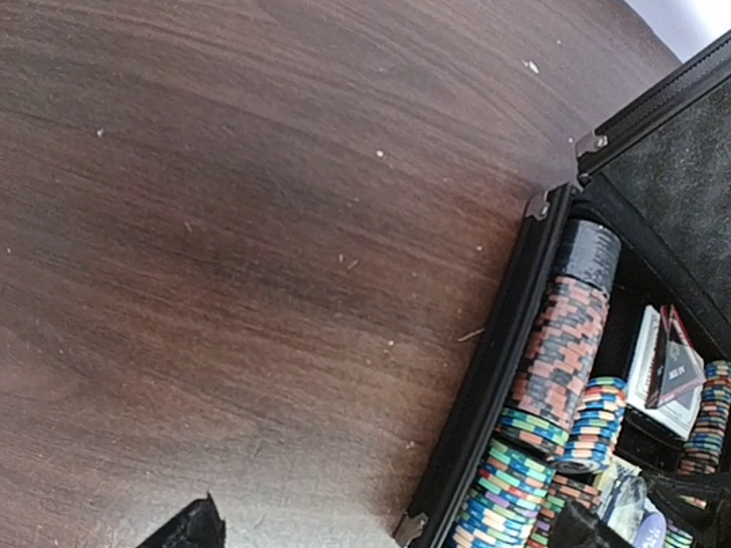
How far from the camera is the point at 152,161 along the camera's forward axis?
0.574 feet

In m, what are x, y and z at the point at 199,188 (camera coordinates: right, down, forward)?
(-0.070, -0.036, 0.182)

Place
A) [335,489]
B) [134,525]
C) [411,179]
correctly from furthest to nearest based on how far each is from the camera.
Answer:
[411,179]
[335,489]
[134,525]

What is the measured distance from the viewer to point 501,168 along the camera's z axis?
0.804 ft

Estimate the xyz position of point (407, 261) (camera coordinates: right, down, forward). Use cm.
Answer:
(2.0, -0.6, 21.4)

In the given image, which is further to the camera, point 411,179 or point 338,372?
point 411,179

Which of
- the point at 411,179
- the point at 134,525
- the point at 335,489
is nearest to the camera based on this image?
the point at 134,525

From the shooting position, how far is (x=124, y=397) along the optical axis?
0.160 meters

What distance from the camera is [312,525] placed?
181 millimetres

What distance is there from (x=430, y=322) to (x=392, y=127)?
98 mm

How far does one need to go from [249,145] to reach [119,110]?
0.203 ft

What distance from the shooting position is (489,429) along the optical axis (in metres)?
0.183

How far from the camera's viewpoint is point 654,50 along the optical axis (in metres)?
0.351

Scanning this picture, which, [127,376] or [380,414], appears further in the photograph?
[380,414]

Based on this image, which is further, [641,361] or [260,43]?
[641,361]

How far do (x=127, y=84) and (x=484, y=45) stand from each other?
0.206m

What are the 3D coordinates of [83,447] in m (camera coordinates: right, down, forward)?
(-0.114, 0.068, 0.150)

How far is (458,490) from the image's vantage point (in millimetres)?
174

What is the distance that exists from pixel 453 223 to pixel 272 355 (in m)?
0.111

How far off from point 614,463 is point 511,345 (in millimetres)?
110

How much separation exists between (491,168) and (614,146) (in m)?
0.069

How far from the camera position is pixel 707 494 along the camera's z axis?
176 millimetres

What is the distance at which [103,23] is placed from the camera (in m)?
0.171
